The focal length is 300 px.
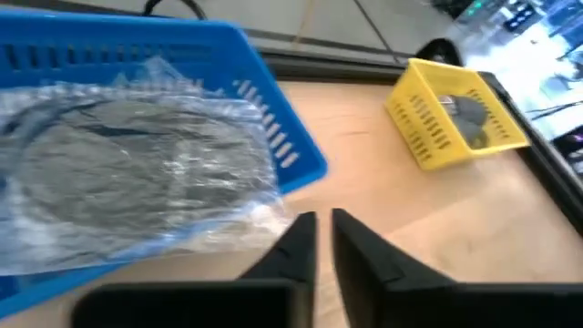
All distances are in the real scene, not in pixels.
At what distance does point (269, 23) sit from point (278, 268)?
6.359 ft

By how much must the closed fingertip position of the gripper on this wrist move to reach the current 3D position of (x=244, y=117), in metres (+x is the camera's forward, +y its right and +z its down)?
(0.060, -0.038, -0.048)

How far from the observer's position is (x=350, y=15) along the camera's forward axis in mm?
2359

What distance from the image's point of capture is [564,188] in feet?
1.408

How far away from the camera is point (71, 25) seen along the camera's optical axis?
0.447ft

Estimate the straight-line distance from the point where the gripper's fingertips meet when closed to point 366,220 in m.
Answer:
0.132

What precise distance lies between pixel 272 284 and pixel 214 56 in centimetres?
18.2

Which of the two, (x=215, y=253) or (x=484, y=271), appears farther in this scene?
(x=484, y=271)

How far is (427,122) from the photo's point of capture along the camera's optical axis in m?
0.296

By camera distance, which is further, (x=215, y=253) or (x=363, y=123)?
(x=363, y=123)

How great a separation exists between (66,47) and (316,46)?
1.912 m

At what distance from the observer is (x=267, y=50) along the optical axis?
0.253 metres

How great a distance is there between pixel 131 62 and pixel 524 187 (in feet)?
1.559

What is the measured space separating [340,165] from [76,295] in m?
0.190

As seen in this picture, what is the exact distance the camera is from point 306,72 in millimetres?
280

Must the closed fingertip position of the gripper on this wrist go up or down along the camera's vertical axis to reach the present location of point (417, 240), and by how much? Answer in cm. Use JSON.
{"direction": "down", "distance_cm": 4.3}

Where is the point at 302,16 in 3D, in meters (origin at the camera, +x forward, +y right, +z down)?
(2.006, 0.061, -1.029)

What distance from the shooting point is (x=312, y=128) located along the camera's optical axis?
256mm

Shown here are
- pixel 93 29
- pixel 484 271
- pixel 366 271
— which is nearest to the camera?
pixel 366 271

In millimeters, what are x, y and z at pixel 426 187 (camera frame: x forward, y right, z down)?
(292, 132, 20)

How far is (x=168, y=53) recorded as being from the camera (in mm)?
173

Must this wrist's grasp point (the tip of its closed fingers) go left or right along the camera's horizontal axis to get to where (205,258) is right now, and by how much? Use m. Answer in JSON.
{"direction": "left", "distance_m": 0.058}

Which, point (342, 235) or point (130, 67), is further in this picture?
point (130, 67)

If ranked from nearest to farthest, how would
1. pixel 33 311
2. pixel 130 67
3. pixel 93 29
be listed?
pixel 33 311 < pixel 93 29 < pixel 130 67

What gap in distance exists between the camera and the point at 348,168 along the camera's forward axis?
0.252 metres

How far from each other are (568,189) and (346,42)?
6.273ft

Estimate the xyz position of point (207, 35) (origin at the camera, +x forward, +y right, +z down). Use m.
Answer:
(0.176, -0.052, -0.079)
